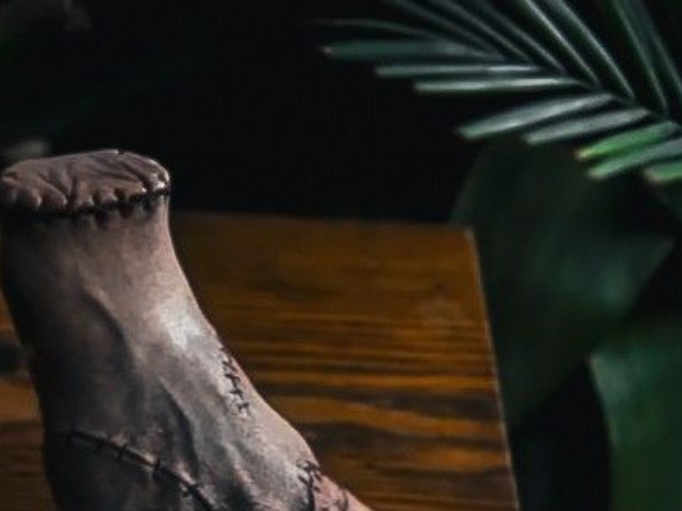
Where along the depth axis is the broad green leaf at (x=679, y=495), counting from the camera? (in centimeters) 100.2 cm, roughly.
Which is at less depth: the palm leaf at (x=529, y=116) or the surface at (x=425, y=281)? Closer: the palm leaf at (x=529, y=116)
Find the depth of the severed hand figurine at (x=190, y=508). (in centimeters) About 69.6 cm from the camera.
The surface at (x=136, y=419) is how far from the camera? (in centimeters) Depth: 69.9 cm.
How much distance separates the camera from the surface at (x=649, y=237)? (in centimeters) I'd estimate 102.2 cm.
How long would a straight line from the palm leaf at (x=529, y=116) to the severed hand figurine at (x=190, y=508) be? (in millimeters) My estimate is 172 mm.
